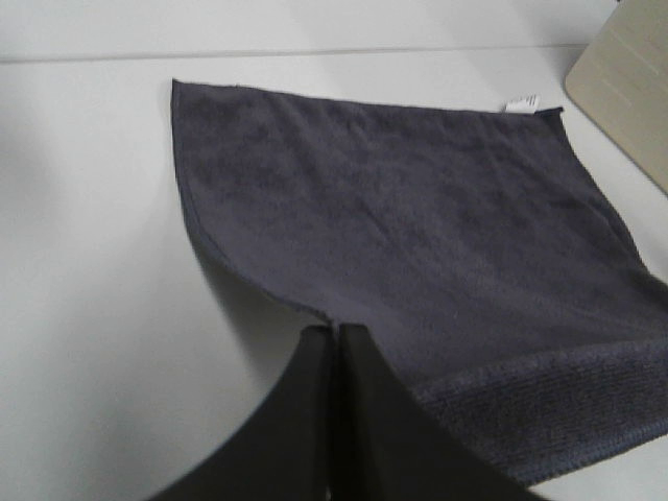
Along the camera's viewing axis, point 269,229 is 30.2 centimetres out.
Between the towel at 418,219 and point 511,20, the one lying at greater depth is point 511,20.
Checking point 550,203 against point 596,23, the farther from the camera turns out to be point 596,23.
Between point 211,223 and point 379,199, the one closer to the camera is point 211,223.
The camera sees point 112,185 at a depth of 28.5 centimetres.
